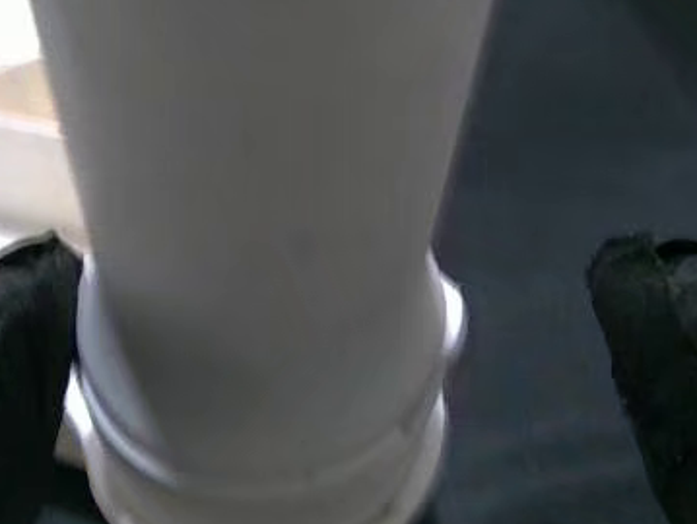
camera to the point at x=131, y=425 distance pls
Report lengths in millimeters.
about 90 millimeters

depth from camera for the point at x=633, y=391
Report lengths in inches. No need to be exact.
about 4 inches

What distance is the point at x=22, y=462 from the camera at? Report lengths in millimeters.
about 79 millimeters

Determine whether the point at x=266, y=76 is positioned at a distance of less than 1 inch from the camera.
no

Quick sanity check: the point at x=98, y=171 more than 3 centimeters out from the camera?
yes

